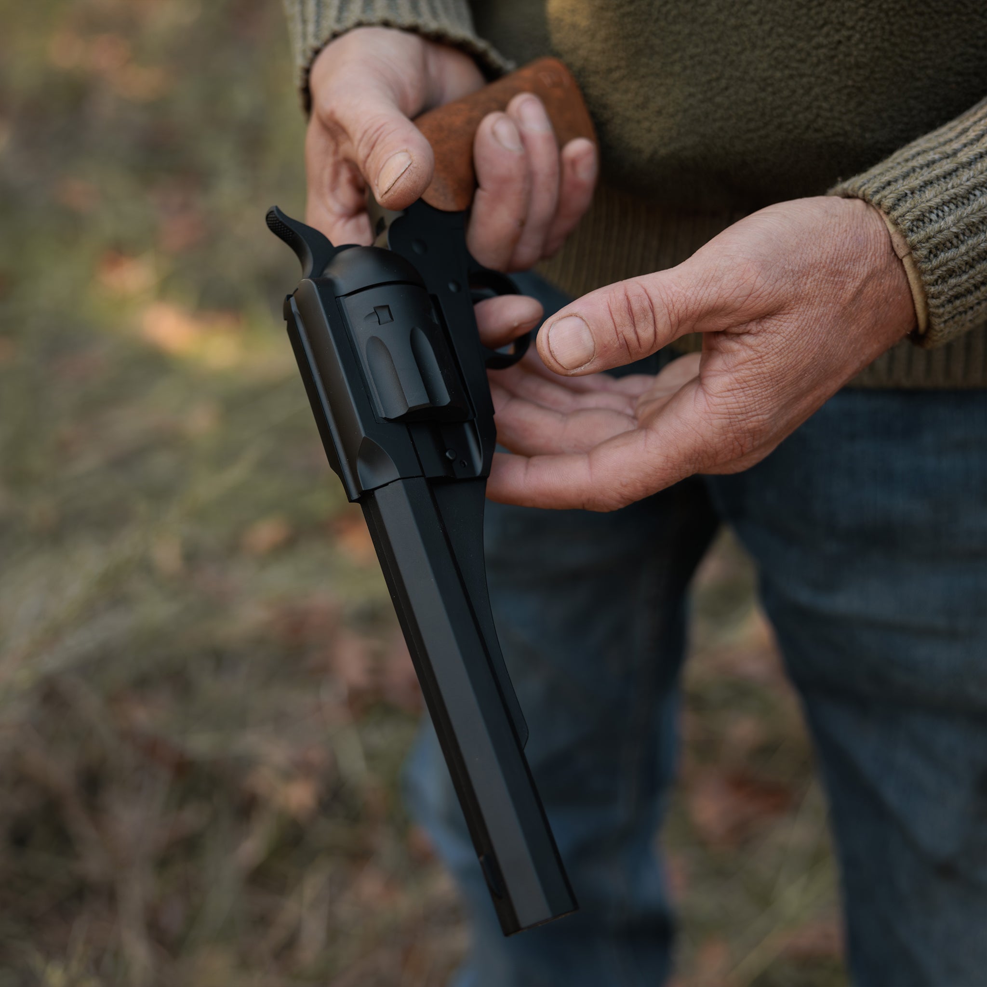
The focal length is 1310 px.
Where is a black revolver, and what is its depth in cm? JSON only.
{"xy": [433, 468], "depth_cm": 46.8}
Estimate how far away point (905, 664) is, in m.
0.519
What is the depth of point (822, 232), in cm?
42.9
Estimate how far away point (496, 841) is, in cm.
42.7
